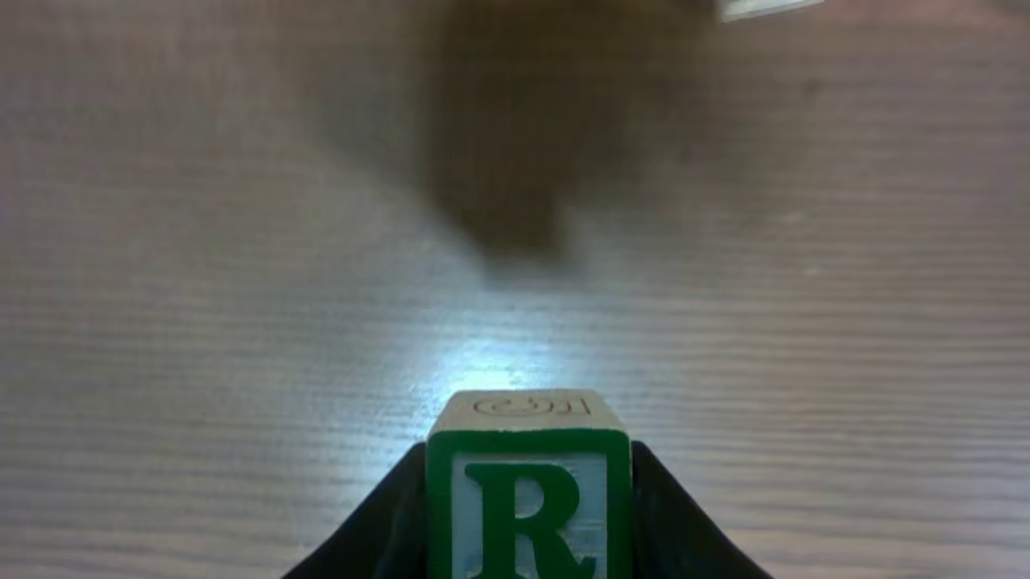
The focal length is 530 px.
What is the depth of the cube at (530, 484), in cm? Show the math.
Physical size ≈ 3.0 cm
Opposite edges: (427, 484), (630, 484)
Apparent size = 630 - 427 = 203 px
Distance from the camera = focal length * physical size / apparent size = 530 * 3.0 / 203 = 7.8 cm
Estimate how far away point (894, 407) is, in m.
0.169
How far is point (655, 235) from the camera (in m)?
0.151
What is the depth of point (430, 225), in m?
0.147
